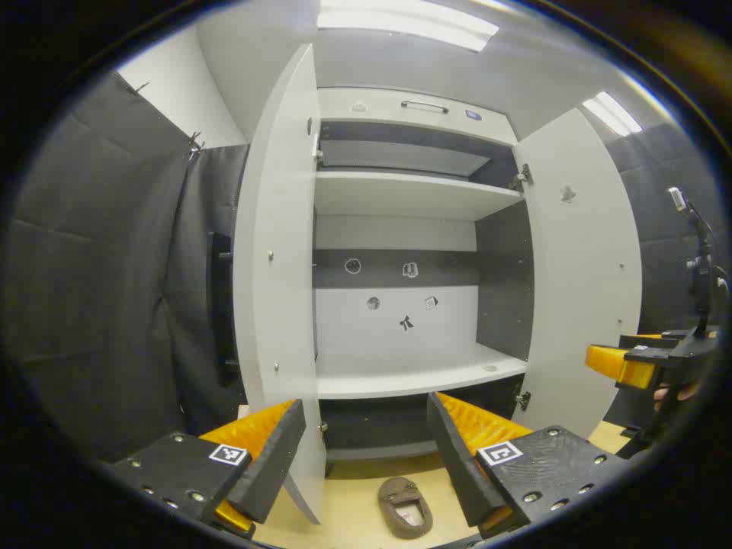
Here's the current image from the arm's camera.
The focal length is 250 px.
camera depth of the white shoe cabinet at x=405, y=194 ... 56 cm
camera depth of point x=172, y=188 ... 89 cm
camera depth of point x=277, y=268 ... 21 cm
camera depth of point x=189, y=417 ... 75 cm
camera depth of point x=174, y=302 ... 83 cm
